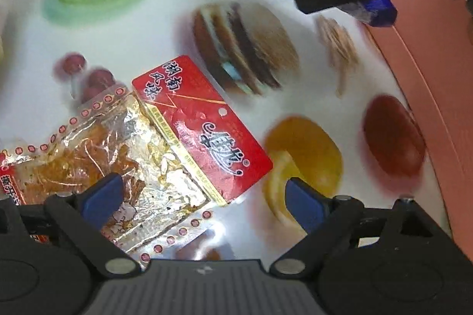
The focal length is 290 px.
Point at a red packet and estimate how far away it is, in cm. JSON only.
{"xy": [213, 144], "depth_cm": 18.5}
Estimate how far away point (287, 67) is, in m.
0.227
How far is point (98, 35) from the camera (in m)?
0.201
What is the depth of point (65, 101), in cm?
17.4
